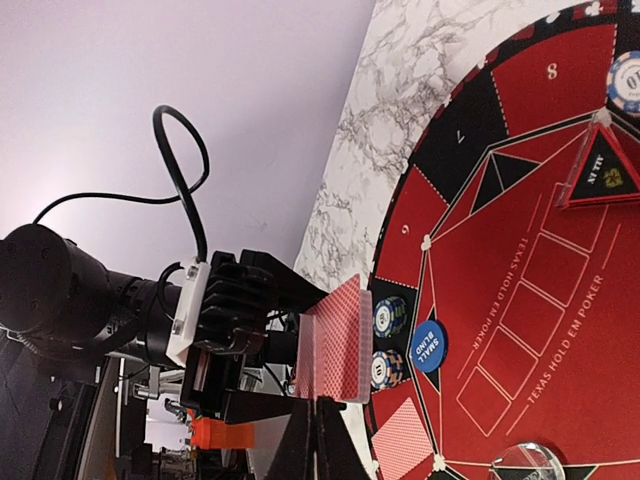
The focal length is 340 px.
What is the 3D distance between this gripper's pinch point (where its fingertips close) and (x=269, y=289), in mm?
55

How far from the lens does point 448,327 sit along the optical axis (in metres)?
0.28

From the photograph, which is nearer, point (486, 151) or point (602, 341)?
point (602, 341)

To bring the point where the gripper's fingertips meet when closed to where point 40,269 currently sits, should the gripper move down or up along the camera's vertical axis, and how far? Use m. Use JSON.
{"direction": "up", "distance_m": 0.036}

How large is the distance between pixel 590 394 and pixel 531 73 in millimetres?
241

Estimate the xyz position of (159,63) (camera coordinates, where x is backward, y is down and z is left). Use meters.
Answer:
(-0.560, -0.332, 0.291)

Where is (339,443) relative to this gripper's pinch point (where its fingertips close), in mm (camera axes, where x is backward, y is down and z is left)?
(25, -5, -5)

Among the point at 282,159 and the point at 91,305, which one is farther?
the point at 282,159

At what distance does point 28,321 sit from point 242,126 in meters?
0.59

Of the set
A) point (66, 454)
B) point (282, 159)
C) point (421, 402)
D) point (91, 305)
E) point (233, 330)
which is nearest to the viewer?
point (233, 330)

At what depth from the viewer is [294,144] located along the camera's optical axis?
0.69 m

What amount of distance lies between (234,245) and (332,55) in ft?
1.49

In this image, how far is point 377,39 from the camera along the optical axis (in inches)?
21.28

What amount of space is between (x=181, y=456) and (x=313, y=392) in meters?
3.36

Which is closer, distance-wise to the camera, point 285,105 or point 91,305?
point 91,305

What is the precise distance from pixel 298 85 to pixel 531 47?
1.593 feet

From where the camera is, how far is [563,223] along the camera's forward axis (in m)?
0.19

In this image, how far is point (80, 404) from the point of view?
13.934 feet

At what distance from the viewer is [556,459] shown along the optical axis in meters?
0.14

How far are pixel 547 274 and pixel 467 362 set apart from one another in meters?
0.10

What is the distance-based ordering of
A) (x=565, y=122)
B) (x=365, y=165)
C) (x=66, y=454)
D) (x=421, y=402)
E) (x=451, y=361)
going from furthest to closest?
(x=66, y=454), (x=365, y=165), (x=421, y=402), (x=451, y=361), (x=565, y=122)

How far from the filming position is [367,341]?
17.3 centimetres

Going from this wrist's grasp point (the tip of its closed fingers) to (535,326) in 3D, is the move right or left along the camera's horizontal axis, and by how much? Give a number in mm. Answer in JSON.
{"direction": "right", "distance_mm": 149}

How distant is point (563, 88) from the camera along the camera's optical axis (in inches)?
7.54

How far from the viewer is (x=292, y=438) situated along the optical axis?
0.07 m

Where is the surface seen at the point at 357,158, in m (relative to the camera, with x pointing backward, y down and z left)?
(-0.538, -0.125, -0.073)

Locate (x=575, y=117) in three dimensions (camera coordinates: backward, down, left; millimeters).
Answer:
(-182, -83, -183)
